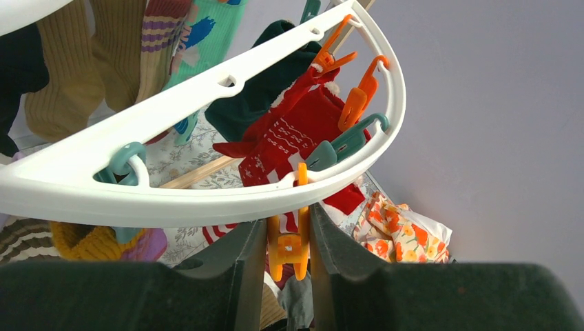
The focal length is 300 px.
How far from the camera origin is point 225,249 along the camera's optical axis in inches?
3.33

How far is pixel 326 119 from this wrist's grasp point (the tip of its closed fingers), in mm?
81

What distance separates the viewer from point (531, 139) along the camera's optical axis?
0.611m

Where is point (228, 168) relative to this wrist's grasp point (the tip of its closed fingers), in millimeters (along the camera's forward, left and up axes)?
(496, 140, 19)

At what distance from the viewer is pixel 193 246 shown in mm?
535

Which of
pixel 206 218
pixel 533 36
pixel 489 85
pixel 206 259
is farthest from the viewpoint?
pixel 489 85

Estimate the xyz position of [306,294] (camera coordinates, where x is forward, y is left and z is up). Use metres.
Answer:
(0.509, -0.023, -0.216)

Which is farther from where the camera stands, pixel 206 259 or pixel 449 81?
pixel 449 81

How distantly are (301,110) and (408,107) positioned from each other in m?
0.623

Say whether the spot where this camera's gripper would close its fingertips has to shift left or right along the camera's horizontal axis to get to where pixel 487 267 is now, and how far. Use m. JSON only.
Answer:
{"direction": "right", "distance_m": 0.024}

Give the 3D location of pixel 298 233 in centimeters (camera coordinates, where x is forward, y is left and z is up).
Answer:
(13.2, -0.2, -2.9)

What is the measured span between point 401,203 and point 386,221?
15.4 cm

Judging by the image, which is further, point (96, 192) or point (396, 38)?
point (396, 38)

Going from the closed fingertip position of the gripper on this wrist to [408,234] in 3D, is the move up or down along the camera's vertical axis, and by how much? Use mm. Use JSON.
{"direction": "down", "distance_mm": 143}

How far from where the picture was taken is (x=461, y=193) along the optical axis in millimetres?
754

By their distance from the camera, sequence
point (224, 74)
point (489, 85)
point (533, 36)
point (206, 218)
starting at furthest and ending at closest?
1. point (489, 85)
2. point (533, 36)
3. point (224, 74)
4. point (206, 218)

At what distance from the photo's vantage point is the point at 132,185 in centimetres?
9.8

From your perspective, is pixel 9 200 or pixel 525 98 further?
pixel 525 98

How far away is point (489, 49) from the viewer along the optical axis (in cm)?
59.4

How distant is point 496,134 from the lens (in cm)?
64.8

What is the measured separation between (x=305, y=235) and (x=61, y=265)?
0.340 ft

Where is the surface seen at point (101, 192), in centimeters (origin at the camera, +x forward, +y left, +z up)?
(8.7, 5.7, -0.7)

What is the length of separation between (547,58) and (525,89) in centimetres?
6.3

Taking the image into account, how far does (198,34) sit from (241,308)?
37.0 cm

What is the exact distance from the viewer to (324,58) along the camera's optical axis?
0.205 m

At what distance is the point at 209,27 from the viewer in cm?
36.4

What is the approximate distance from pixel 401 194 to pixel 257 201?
83.9 centimetres
